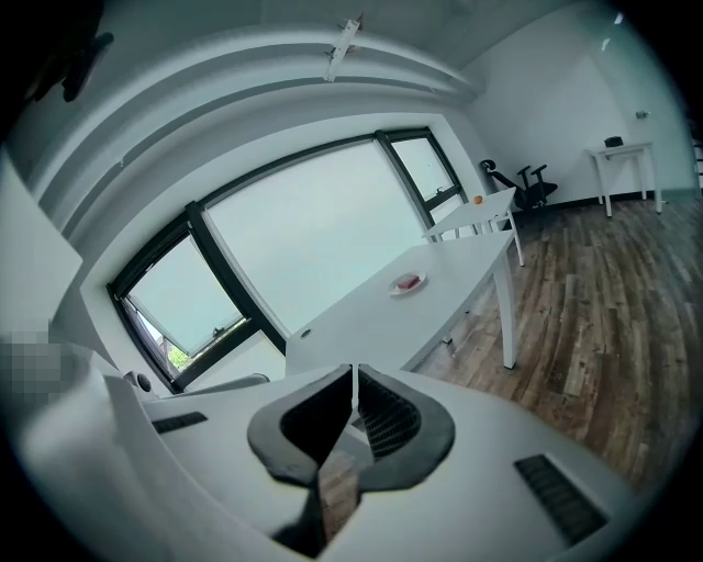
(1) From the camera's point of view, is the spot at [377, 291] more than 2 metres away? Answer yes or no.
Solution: no
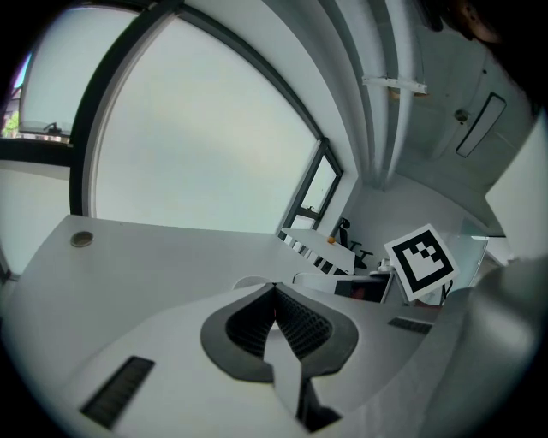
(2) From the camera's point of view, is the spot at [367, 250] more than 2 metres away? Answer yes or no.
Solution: yes
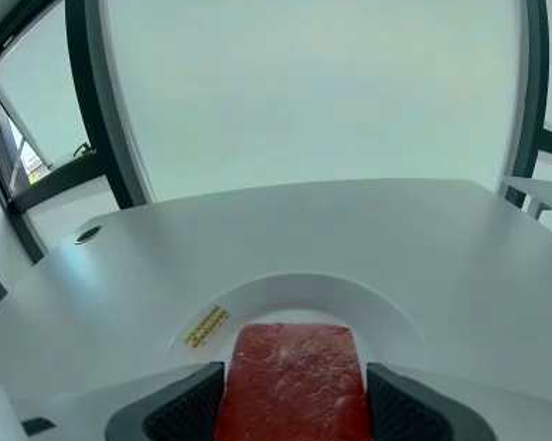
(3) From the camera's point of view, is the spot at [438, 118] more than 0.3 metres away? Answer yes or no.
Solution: yes
